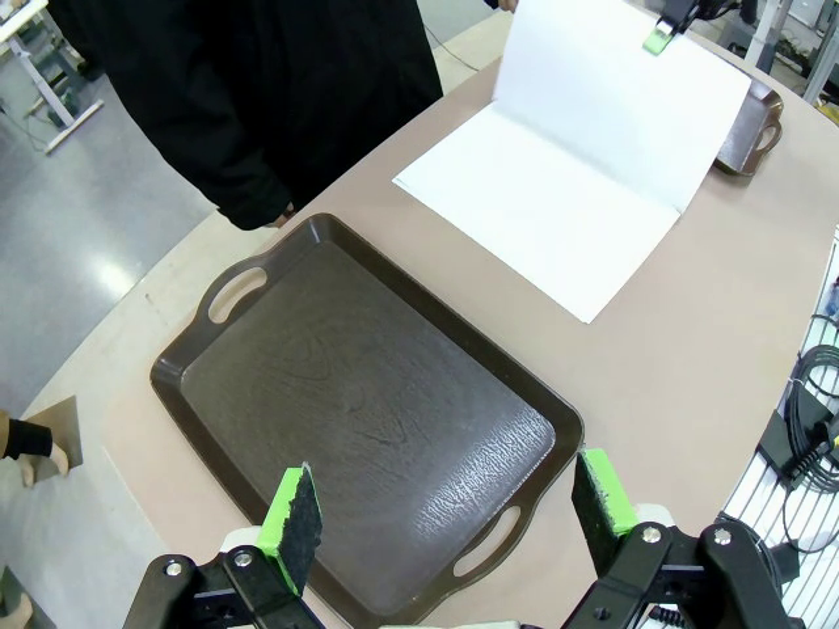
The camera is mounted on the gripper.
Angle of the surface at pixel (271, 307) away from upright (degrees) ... 89°
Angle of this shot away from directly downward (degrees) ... 25°
